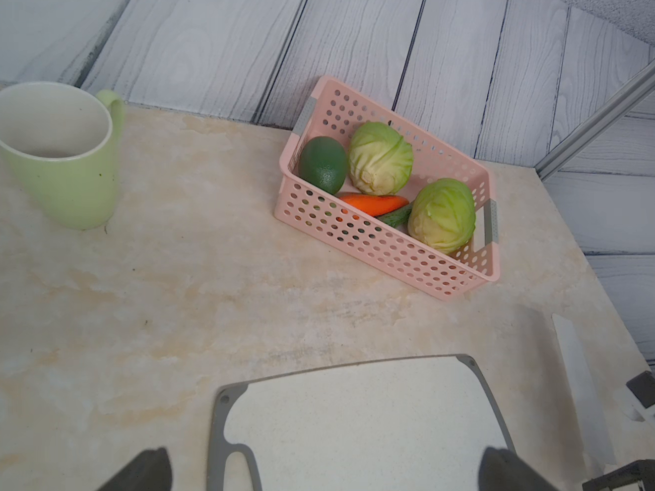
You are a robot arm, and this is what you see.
Q1. State the lateral offset of the carrot at (381, 205) with respect to the gripper tips. [centimeters] Number only. Count left as positive.
A1. -9.6

Q2. What's the offset between my fingertips and the green mug at (54, 129), per axis of my own frame (centimeters)? Number only. Positive means left and up and forward.
A2. [+22.5, +5.6, +24.5]

Q3. How far in the gripper's pointing direction does the carrot at (381, 205) lie beyond the fingertips (centimeters)? Number only.
A3. 38.5

